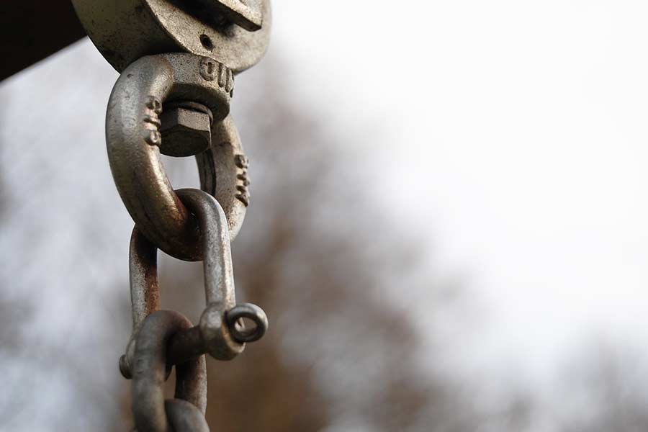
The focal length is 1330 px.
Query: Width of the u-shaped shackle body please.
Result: approximately 2.8 centimeters
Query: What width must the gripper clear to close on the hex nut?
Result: approximately 1.5 centimeters
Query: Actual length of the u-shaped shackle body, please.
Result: approximately 4.5 centimeters
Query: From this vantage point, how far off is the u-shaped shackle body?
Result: approximately 36.2 centimeters
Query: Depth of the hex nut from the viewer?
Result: approximately 40.6 centimeters
